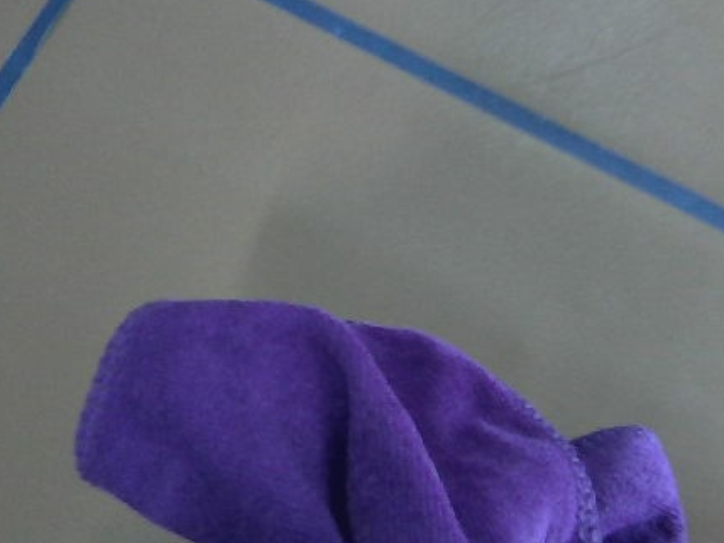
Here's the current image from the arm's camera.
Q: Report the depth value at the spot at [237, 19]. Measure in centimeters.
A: 35.2 centimeters.
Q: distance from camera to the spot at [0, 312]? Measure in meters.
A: 0.324 meters.
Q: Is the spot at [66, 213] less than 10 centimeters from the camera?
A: No.
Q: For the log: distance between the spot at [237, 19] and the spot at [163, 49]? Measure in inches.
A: 1.4 inches.
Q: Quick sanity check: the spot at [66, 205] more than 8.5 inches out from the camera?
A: Yes.
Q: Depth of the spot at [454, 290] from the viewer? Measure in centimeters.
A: 32.9 centimeters.
